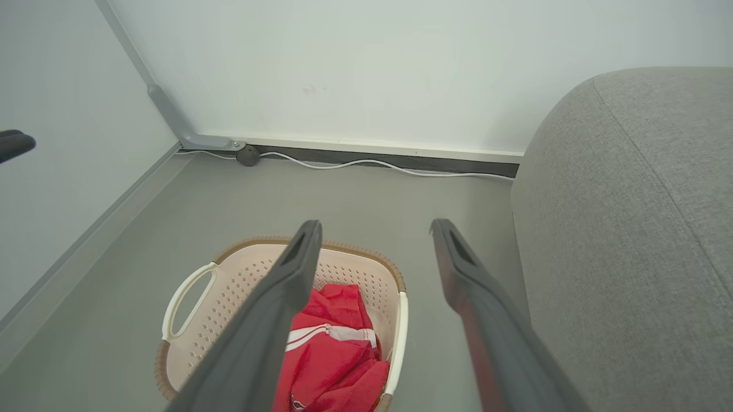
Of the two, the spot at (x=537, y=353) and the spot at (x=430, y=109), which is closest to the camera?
The spot at (x=537, y=353).
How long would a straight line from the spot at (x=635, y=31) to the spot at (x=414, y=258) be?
Roughly 466 millimeters.
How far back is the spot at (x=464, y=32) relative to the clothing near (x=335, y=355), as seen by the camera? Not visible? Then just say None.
Roughly 127 millimeters.
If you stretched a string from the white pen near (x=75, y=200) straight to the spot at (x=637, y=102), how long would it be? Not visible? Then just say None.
None
